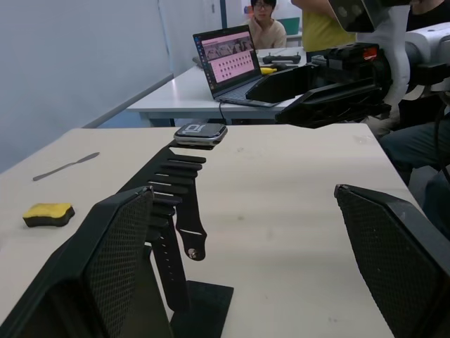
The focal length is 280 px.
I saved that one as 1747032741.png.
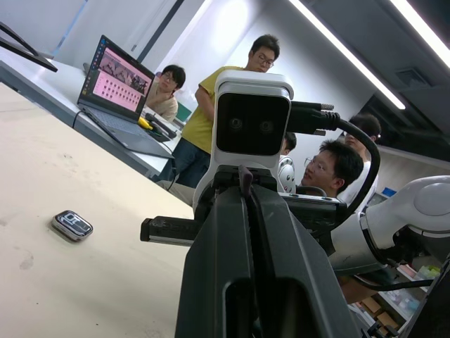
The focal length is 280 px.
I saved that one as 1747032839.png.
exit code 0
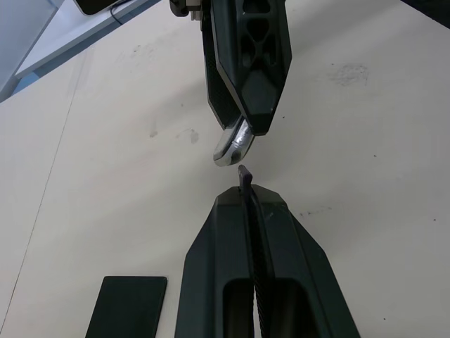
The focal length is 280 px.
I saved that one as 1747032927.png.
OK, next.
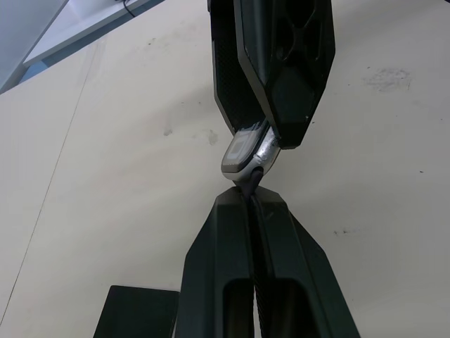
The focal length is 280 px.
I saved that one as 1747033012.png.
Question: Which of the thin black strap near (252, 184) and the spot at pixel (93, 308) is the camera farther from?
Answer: I think the spot at pixel (93, 308).

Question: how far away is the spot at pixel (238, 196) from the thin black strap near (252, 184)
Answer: Around 0.6 cm, point to point.

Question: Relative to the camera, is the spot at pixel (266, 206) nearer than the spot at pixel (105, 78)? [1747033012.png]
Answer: yep

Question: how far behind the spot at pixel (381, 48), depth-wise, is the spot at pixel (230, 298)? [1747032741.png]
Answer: Estimated 6.4 cm.

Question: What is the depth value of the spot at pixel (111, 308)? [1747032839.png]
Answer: 26.6 cm from the camera.

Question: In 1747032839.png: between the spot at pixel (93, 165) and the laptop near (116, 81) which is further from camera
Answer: It would be the laptop near (116, 81).

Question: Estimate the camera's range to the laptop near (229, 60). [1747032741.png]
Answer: Maybe 102.1 cm.

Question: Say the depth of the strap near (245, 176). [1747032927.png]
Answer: 9.1 cm.

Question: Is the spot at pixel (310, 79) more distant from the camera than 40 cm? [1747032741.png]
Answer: nope

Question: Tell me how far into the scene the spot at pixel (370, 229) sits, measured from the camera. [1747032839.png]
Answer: It's 28.9 cm away.

